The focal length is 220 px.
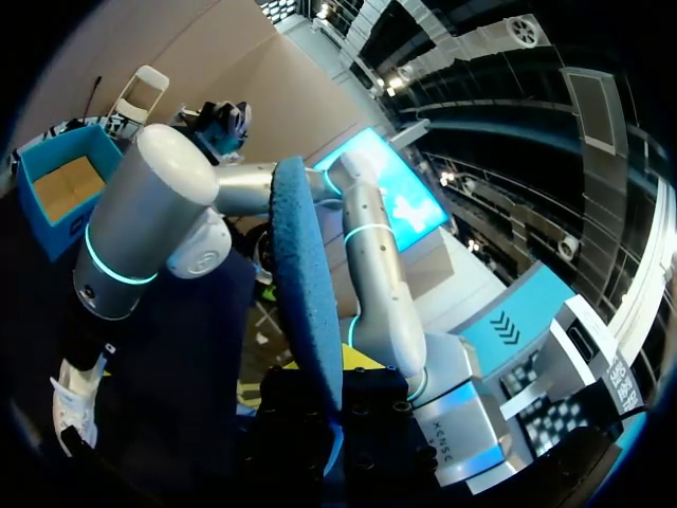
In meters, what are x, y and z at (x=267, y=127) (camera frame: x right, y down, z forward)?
(-0.682, -1.290, 1.843)

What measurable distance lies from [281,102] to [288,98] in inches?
2.73

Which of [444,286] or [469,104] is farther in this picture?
[469,104]

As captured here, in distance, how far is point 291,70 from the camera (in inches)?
62.71

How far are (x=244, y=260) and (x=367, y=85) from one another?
6532 millimetres

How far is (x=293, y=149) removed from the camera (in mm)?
1984

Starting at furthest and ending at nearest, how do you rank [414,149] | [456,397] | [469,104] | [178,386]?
[414,149], [469,104], [178,386], [456,397]

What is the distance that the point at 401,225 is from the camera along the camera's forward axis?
1.610 metres

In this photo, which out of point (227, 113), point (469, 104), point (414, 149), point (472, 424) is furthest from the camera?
point (414, 149)

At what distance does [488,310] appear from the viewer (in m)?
1.800

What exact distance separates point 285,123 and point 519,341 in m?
2.996

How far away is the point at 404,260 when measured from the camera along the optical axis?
245.5 cm

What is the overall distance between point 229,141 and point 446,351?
1934 mm

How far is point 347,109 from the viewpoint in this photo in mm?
1836

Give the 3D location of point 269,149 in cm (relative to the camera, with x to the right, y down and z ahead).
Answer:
(-66.6, -108.0, 195.0)

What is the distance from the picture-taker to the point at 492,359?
4.868 feet

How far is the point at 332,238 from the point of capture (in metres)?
2.201

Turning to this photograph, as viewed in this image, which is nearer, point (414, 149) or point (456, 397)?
point (456, 397)

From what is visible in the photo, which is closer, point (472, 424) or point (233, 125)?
point (472, 424)

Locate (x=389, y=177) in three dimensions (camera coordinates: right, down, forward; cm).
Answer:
(40.9, -63.5, 161.7)

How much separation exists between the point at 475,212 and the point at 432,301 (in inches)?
172.03

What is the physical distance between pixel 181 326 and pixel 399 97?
281.36 inches

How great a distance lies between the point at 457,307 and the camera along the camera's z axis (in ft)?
8.342
